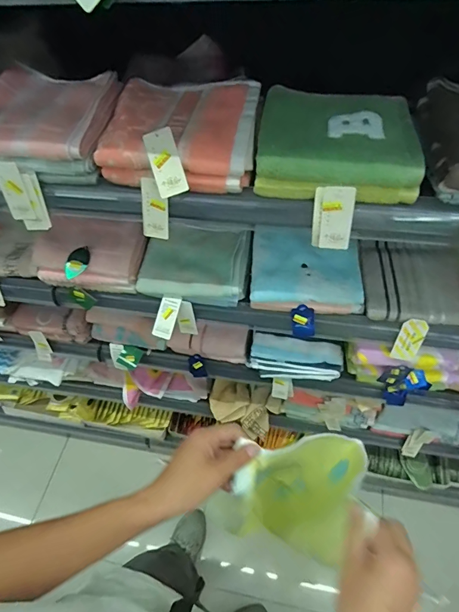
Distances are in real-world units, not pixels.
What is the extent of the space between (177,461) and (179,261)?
39.0 cm

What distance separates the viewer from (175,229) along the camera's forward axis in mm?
746

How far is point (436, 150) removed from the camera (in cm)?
43.2

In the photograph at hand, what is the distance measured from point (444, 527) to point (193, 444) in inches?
58.39

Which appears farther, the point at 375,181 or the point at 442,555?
the point at 442,555

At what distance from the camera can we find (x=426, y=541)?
143.6 cm

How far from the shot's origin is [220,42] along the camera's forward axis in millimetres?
767

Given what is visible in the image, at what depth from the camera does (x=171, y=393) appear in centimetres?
115.2

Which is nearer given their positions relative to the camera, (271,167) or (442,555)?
(271,167)

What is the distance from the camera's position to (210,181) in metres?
0.46

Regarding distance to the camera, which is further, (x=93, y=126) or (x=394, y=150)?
(x=93, y=126)

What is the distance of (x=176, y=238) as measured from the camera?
74.4 centimetres

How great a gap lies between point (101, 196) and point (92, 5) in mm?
248

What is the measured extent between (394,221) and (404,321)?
0.735ft

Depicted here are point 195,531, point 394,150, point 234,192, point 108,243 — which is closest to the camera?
point 394,150

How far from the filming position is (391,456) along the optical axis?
1234 millimetres

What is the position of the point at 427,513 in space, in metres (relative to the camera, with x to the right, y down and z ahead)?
(0.763, 0.799, 1.452)

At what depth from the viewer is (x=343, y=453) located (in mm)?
719

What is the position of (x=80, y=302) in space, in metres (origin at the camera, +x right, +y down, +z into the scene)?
(-0.294, -0.006, 0.742)

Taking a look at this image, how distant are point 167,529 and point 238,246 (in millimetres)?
1133

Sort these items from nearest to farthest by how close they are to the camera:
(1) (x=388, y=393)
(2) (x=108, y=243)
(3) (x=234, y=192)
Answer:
(3) (x=234, y=192), (2) (x=108, y=243), (1) (x=388, y=393)

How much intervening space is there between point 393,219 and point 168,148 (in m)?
0.28

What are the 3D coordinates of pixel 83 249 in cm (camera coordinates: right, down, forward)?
(-26.3, -10.1, 67.8)
